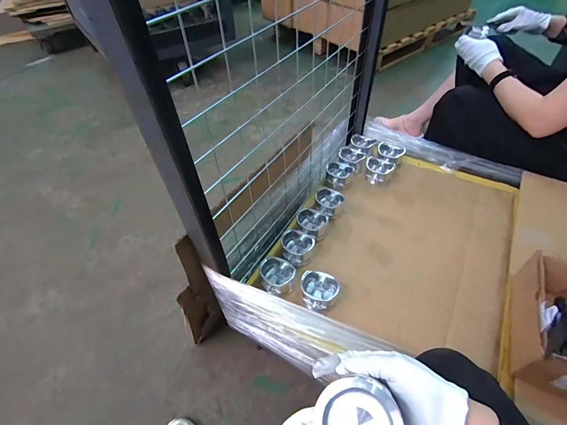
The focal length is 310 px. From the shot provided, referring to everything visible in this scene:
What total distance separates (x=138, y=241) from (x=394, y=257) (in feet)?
2.90

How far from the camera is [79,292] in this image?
986 mm

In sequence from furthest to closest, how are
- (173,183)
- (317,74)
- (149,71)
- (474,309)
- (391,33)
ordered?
1. (391,33)
2. (317,74)
3. (474,309)
4. (173,183)
5. (149,71)

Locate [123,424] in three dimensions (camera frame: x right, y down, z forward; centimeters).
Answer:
(-38.1, 50.6, 73.2)

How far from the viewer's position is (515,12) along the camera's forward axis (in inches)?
35.00

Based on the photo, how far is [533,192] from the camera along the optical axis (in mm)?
801

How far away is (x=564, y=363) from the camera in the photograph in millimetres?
412

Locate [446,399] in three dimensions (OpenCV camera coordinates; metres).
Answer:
(0.144, 0.165, 0.272)

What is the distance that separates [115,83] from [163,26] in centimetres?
42.4

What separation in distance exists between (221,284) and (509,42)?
1.24 metres

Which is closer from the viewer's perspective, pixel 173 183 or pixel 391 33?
pixel 173 183

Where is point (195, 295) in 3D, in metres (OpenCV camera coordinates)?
(-0.173, 0.162, 0.600)

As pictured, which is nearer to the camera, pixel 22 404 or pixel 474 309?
pixel 474 309

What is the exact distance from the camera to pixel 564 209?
0.77 metres

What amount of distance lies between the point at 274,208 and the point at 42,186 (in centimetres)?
134.3

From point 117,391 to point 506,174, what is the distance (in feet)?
3.87

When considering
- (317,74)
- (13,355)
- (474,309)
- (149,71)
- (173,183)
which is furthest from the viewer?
(317,74)

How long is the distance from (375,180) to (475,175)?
0.29m

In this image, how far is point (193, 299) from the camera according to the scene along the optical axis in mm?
604

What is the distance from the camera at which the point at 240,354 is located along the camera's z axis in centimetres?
82.6

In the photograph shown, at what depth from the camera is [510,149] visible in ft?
2.70

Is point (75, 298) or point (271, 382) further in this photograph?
point (75, 298)

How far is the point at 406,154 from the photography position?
3.058 ft
